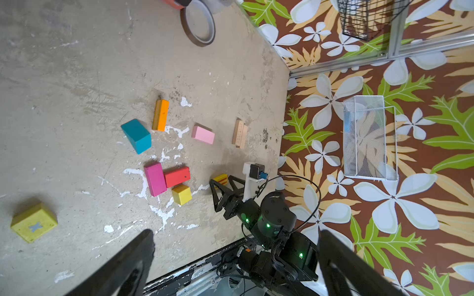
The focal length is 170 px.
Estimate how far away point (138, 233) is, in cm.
33.3
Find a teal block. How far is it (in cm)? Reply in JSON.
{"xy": [139, 136], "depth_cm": 29.9}
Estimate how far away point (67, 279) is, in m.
0.26
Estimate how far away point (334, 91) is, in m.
0.76
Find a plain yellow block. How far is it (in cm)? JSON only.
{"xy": [181, 191], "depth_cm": 36.8}
